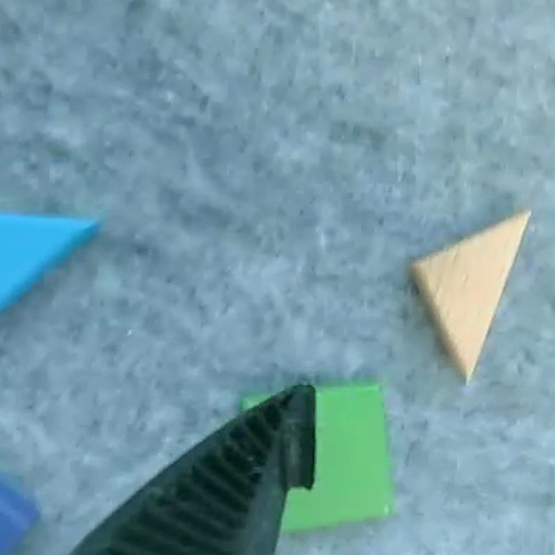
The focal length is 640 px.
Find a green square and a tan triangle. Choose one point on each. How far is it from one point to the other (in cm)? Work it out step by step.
Green square: pixel (341, 476), depth: about 16.4 cm
Tan triangle: pixel (473, 285), depth: about 16.5 cm
Offset in the image plane: about 6.0 cm
Depth offset = 16.5 - 16.4 = 0.1 cm
Straight-line distance = sqrt(offset in the image plane^2 + depth offset^2) = sqrt(6.0^2 + 0.1^2) = 6.0 cm
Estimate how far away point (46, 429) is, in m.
0.162
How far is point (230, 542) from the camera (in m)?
0.086
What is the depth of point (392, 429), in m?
0.174
